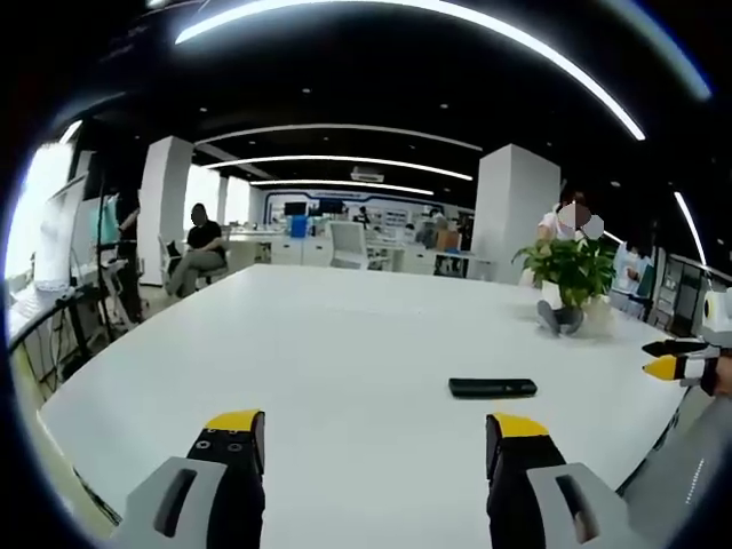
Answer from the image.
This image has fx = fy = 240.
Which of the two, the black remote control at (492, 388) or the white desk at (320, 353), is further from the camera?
white desk
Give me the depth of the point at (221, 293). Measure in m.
0.647
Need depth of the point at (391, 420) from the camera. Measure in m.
0.267
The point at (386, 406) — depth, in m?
0.293
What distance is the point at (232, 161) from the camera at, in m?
3.991
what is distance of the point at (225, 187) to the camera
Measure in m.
4.513
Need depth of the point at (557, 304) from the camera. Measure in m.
0.641
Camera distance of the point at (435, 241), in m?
3.158
